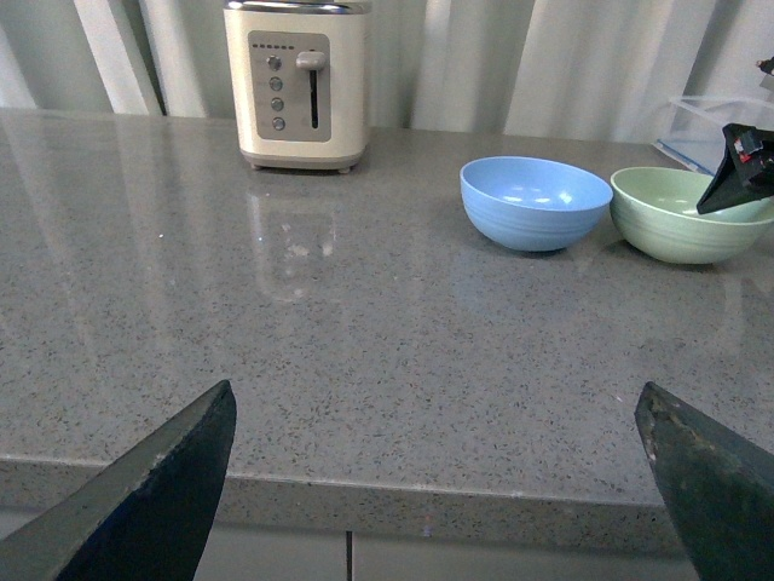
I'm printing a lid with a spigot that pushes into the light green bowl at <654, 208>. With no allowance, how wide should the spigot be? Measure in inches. 5
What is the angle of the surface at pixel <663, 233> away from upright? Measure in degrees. 19
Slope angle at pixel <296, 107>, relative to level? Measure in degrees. 89
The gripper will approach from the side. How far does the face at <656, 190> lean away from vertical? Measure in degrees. 36
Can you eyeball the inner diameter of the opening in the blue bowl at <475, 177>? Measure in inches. 5
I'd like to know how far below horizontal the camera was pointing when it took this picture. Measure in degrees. 32
